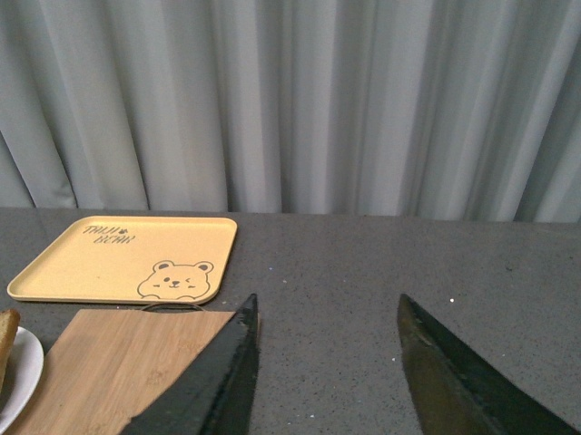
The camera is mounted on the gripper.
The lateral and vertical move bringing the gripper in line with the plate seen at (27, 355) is 301 mm to the left and 258 mm down.
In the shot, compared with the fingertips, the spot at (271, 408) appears lower.
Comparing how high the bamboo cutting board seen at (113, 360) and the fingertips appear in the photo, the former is lower.
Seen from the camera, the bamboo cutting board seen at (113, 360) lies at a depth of 406 mm.
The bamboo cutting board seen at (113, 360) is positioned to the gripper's left.
